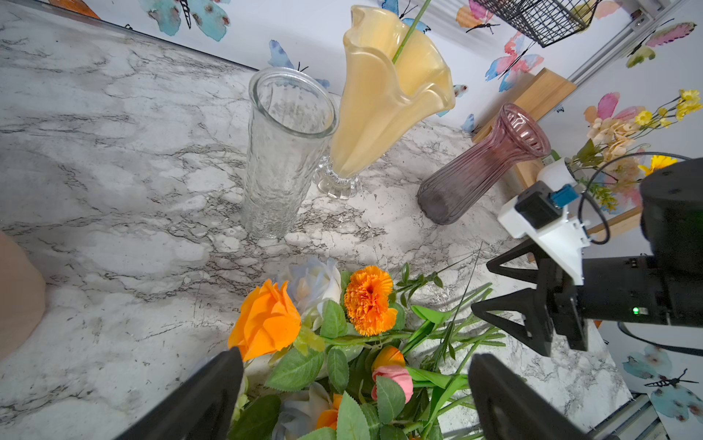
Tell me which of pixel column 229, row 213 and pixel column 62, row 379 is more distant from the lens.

The more distant is pixel column 229, row 213.

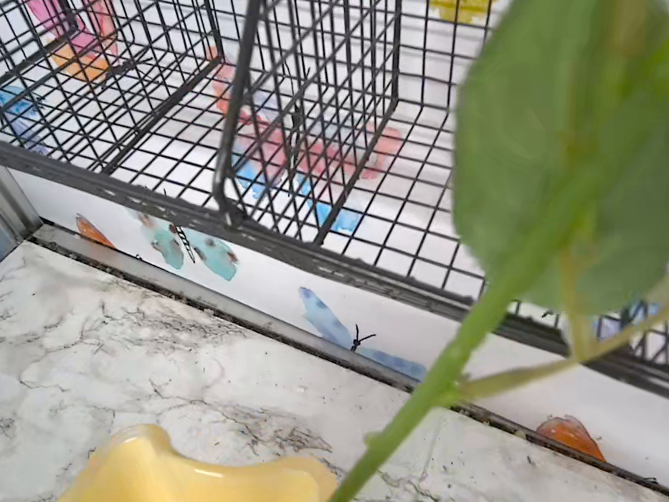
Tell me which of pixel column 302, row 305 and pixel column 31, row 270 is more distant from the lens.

The more distant is pixel column 31, row 270.

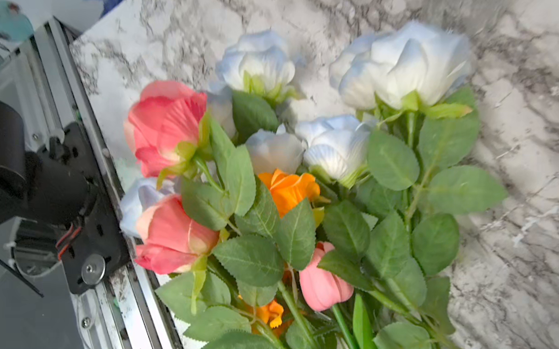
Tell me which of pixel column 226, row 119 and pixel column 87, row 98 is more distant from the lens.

The more distant is pixel column 87, row 98.

